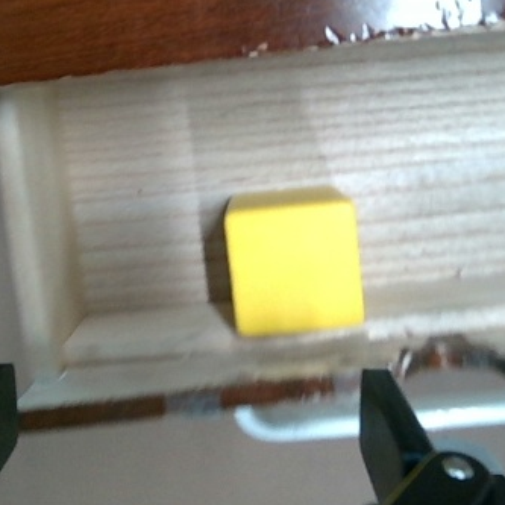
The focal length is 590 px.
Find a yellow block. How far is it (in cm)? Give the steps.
Location: (291, 238)
Edge pixels: (232, 267), (358, 254)
Apparent size = √((358 − 232)² + (267 − 254)²) = 127 px
Actual size ≈ 4.8 cm
Distance = focal length × actual size ÷ apparent size = 590 × 4.8 ÷ 127 = 22.3 cm
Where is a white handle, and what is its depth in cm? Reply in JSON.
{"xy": [322, 420], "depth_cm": 26.1}
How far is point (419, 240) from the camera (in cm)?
27.2
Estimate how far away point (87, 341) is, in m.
0.250
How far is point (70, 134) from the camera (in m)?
0.273
